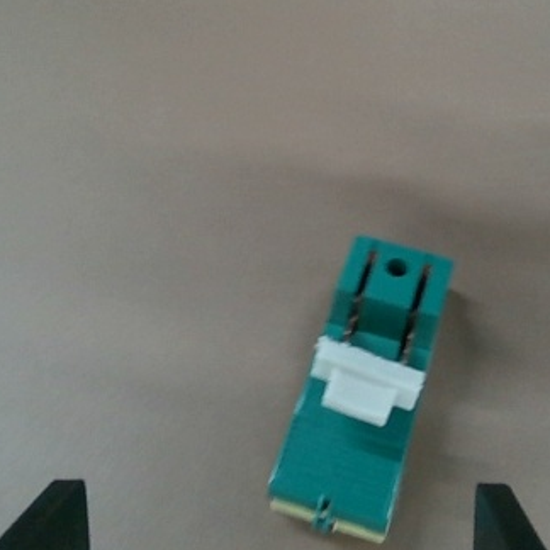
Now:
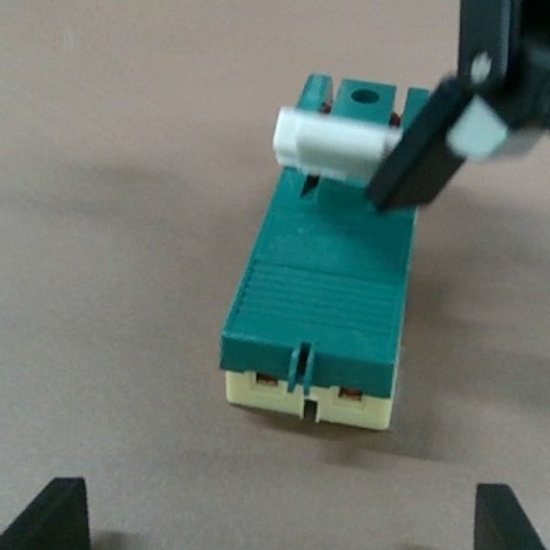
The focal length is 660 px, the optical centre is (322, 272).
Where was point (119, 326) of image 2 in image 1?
[197, 432]
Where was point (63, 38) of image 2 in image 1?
[152, 111]
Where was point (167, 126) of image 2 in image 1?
[238, 223]
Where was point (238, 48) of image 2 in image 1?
[303, 125]
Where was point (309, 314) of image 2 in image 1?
[331, 471]
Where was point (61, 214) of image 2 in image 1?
[154, 319]
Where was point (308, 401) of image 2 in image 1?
[329, 517]
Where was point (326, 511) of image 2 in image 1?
out of view
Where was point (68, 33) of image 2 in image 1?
[157, 104]
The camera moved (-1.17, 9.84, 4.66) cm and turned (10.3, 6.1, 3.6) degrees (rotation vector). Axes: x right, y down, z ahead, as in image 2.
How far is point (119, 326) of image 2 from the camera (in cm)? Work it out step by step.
Same point in image 1: (197, 432)
Lens distortion: small
With the camera's turn undone = (197, 432) rotated by (-10.3, -6.1, -3.6) degrees = (127, 582)
Disparity in y = 582 - 326 = 256 px
Pixels from centre = 582 - 272 = 310 px
Depth = (focal length * move down - pixels from centre * move ahead) / disparity = (660 * 9.84 - 310 * 4.66) / 256 = (6494.4 - 1444.6) / 256 = 5049.8 / 256 = 19.7 cm
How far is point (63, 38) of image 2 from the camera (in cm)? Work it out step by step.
Same point in image 1: (152, 111)
Lens distortion: small
With the camera's turn undone = (152, 111) rotated by (-10.3, -6.1, -3.6) degrees = (74, 243)
Disparity in y = 243 - 38 = 205 px
Pixels from centre = 243 - 272 = -29 px
Depth = (focal length * move down - pixels from centre * move ahead) / disparity = (660 * 9.84 - (-29) * 4.66) / 205 = (6494.4 - (-135.14)) / 205 = 6629.54 / 205 = 32.3 cm
